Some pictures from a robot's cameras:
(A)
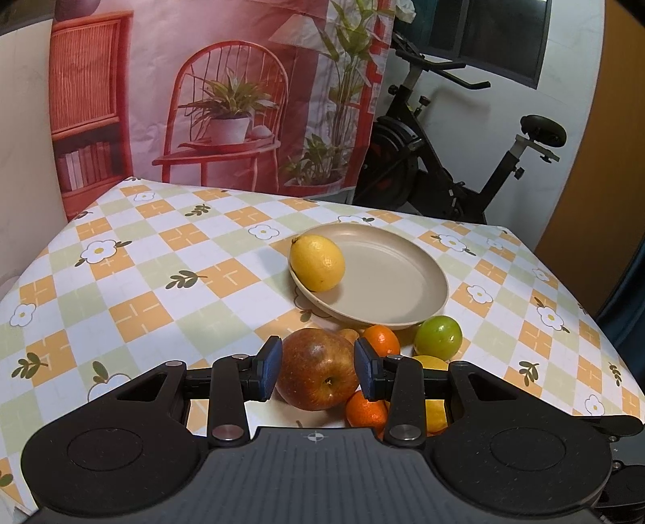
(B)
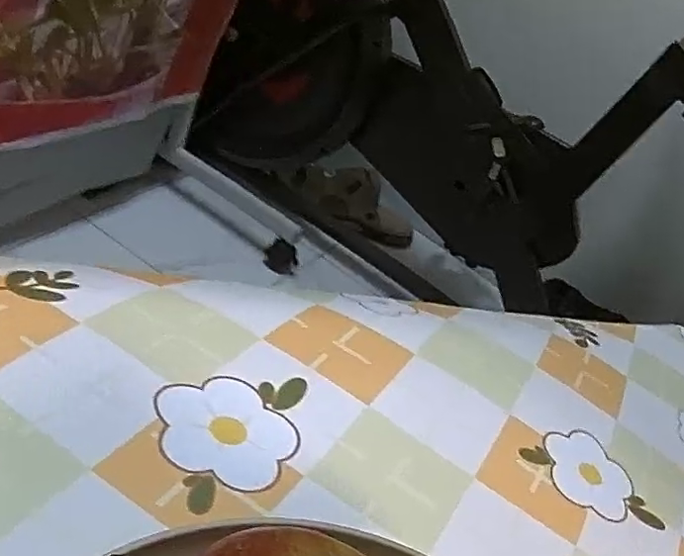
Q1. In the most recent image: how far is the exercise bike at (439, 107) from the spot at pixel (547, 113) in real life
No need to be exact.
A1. 280 mm

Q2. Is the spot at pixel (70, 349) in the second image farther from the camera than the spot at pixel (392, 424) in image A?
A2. yes

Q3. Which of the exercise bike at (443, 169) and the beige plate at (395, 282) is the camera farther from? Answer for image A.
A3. the exercise bike

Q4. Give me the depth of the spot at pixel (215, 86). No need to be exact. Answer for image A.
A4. 704 mm

